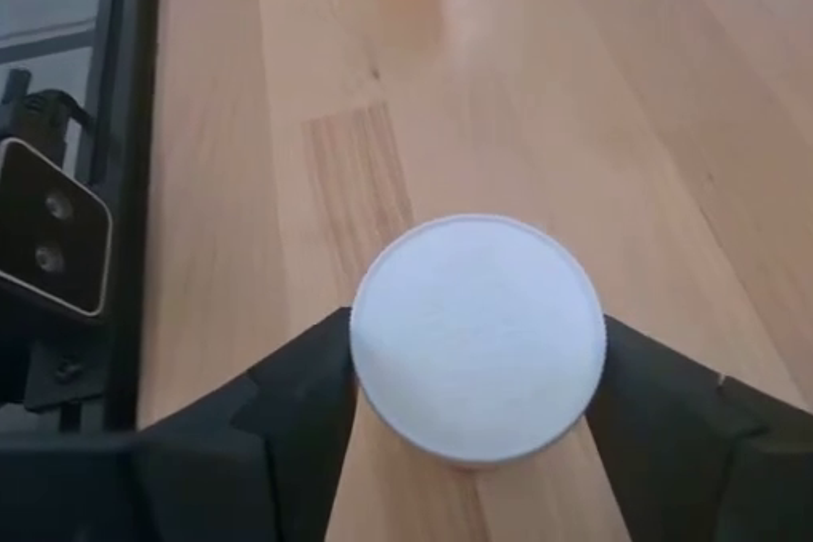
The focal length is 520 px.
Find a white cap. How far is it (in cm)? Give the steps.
Position in the image: (479, 331)
Edges: (448, 218), (508, 459)
Size in pixels = √((508 − 448)² + (459 − 218)²) = 248 px
Real size ≈ 5.2 cm
Depth = focal length × real size ÷ size in pixels = 520 × 5.2 ÷ 248 = 10.9 cm
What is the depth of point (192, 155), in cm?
20.1
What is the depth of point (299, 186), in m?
0.190
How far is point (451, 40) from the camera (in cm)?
21.7
